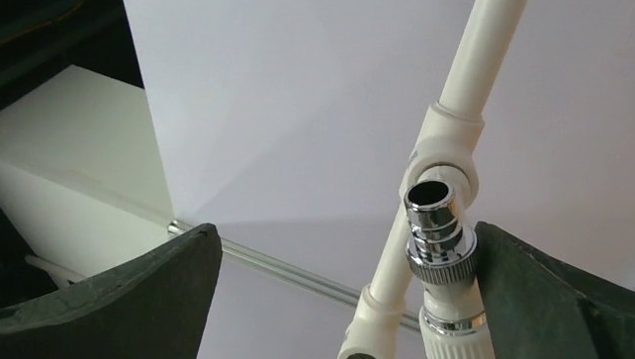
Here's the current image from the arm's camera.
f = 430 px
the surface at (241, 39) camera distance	64.9 cm
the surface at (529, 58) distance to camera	49.9 cm
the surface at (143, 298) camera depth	9.7 cm
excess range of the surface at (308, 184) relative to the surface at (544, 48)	32.5 cm
